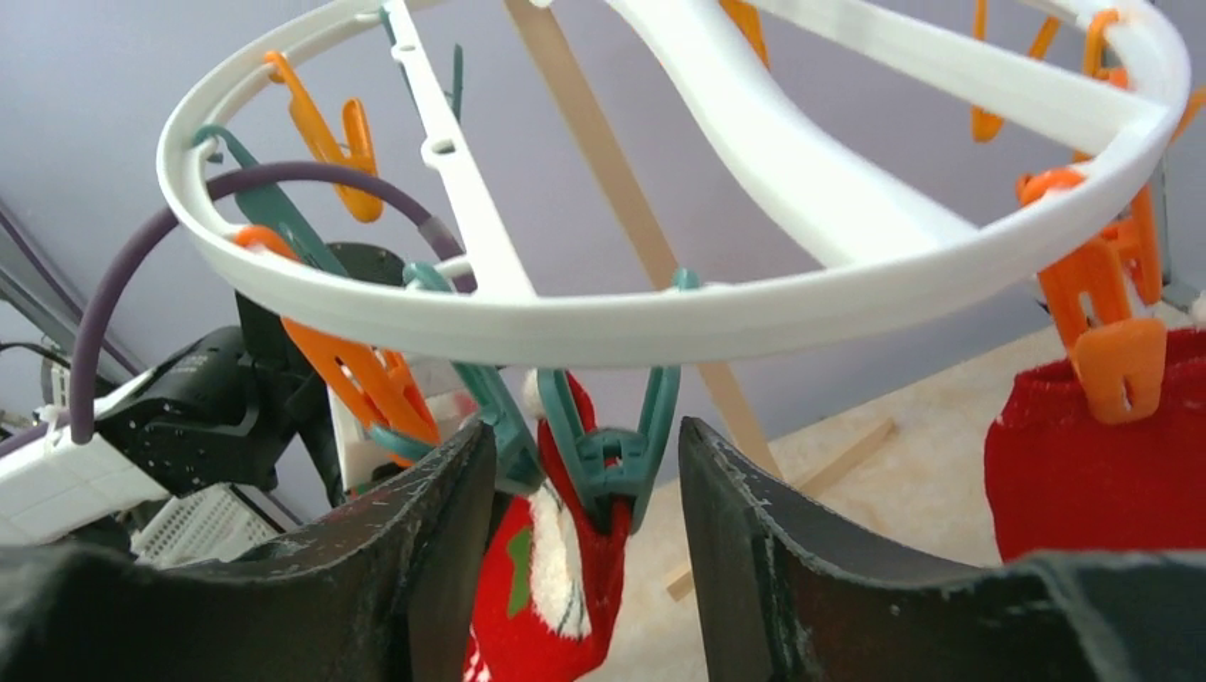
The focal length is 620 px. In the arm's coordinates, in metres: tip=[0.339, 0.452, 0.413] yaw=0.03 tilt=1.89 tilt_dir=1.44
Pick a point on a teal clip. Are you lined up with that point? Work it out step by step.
Teal clip: pixel (615, 471)
Where the gripper would land if it went straight down: (587, 429)
Offset right in the picture ≈ 0.003 m
Offset up in the picture ≈ -0.008 m
Picture right, in the arm's axes = (cos(yaw), sin(yaw)) = (cos(0.03), sin(0.03)) = (1.000, 0.030)
Picture up, in the arm's axes = (-sin(yaw), cos(yaw)) = (-0.030, 1.000)
Move = offset right * picture right + offset up * picture up = 0.003 * (1.000, 0.030) + (-0.008) * (-0.030, 1.000) = (0.003, -0.008) m
Goal = tip + move = (0.339, 0.452) + (0.003, -0.008) = (0.342, 0.444) m
Length of the move = sqrt(0.003^2 + (-0.008)^2) = 0.009 m
Lined up (within 0.02 m)? 0.009 < 0.02, so yes
